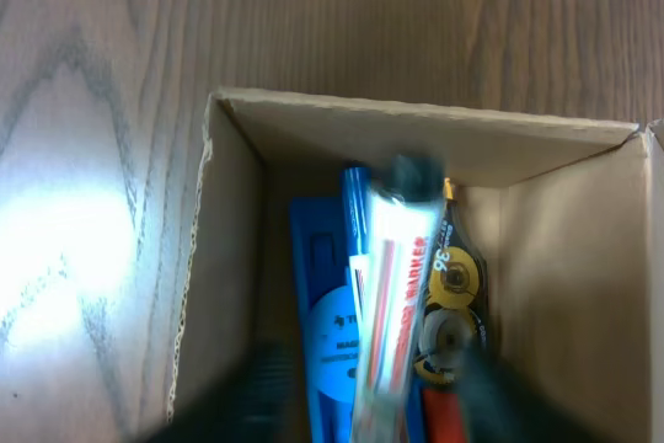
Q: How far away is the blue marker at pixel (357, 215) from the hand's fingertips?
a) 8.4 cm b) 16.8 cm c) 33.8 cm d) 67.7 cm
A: a)
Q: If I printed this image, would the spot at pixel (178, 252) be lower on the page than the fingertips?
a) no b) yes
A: a)
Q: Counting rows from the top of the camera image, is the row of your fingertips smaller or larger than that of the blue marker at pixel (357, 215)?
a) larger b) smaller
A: a)
